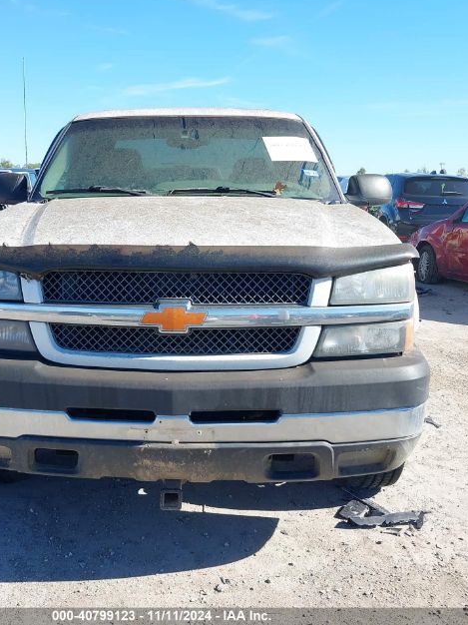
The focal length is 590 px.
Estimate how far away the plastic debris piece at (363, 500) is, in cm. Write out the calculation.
Edge pixels: (341, 487), (388, 512)
Actual size ≈ 27.4 cm
Size in the image = sqrt((388 - 341)^2 + (512 - 487)^2) = 53 px
Distance from the camera = focal length * actual size / size in the image = 590 * 27.4 / 53 = 305.0 cm
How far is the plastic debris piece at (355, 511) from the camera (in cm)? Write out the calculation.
Edge pixels: (337, 512), (369, 508)
Actual size ≈ 16.3 cm
Size in the image = sqrt((369 - 337)^2 + (512 - 508)^2) = 32 px
Distance from the camera = focal length * actual size / size in the image = 590 * 16.3 / 32 = 300.5 cm
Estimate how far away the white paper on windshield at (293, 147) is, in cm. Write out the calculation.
Edge pixels: (265, 148), (313, 149)
Actual size ≈ 30.8 cm
Size in the image = sqrt((313 - 265)^2 + (149 - 148)^2) = 48 px
Distance from the camera = focal length * actual size / size in the image = 590 * 30.8 / 48 = 378.6 cm
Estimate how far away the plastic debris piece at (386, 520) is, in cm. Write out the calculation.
Edge pixels: (347, 519), (423, 519)
Actual size ≈ 37.4 cm
Size in the image = 423 - 347 = 76 px
Distance from the camera = focal length * actual size / size in the image = 590 * 37.4 / 76 = 290.3 cm
